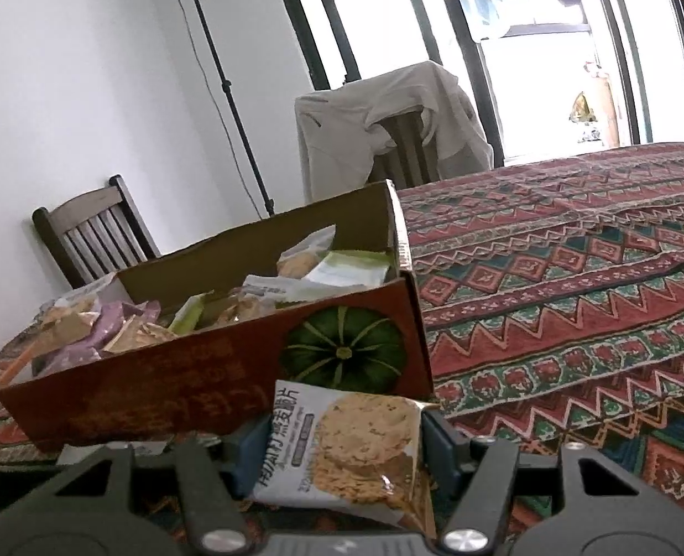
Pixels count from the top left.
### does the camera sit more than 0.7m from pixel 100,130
Yes

